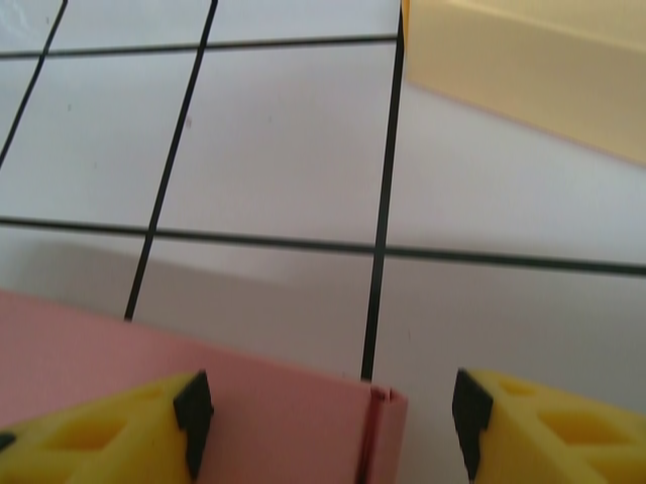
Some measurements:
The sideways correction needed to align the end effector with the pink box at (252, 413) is 2 centimetres left.
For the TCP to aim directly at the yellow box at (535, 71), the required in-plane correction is 7 centimetres right and 7 centimetres up.
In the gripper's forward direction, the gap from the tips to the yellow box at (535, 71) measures 8 centimetres.
